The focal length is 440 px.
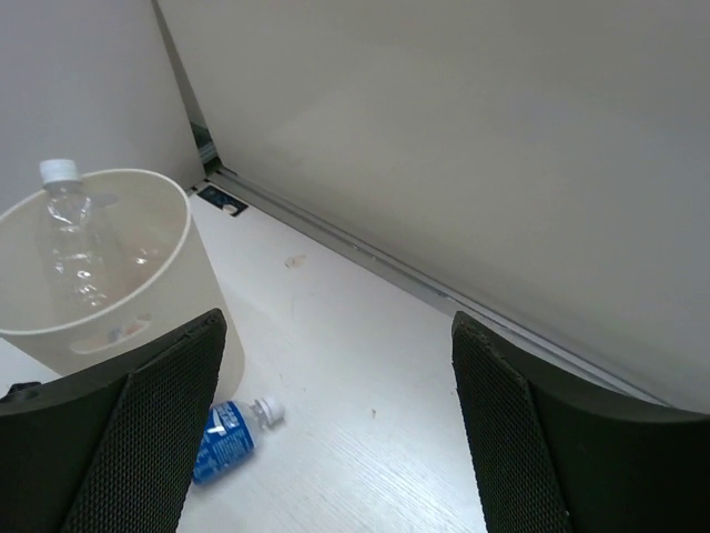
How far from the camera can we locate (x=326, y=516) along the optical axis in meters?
0.440

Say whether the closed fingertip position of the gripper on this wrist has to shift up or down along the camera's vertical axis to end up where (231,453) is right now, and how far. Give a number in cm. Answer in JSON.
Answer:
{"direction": "down", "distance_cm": 16.9}

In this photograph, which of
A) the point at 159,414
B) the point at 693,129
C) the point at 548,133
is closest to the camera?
the point at 159,414

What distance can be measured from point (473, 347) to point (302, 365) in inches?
17.88

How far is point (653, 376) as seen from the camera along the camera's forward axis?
486 millimetres

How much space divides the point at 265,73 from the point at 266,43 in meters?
0.045

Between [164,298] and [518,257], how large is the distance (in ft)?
1.236

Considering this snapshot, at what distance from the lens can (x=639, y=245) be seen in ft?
1.291

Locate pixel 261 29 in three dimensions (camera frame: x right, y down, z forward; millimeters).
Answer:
(-115, -296, 525)

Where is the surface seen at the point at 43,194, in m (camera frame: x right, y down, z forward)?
(-0.299, -0.075, 0.412)

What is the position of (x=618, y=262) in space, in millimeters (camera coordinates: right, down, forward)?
(256, -10, 420)

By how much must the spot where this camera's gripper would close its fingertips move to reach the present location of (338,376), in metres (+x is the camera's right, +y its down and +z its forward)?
(-0.014, 0.112, 0.390)

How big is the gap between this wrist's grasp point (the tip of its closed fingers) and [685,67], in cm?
30.6

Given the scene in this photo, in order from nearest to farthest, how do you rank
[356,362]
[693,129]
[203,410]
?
[203,410]
[693,129]
[356,362]

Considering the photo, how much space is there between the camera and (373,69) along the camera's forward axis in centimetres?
45.5

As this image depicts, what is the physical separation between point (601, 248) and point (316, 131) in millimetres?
376

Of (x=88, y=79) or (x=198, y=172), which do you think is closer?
(x=88, y=79)

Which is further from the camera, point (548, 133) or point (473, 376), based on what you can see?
point (548, 133)

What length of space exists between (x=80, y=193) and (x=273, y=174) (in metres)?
0.351

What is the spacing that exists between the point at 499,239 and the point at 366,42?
0.257m

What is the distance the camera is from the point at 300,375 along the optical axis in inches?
21.38

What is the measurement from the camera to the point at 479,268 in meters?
0.559

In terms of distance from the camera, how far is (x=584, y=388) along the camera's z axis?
8.3 cm

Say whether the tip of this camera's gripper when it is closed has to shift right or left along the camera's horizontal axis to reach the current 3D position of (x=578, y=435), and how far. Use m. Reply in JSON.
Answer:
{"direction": "right", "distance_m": 0.039}

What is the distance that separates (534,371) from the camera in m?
0.092

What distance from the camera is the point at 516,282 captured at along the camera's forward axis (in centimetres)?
53.2

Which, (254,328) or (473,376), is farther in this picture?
(254,328)
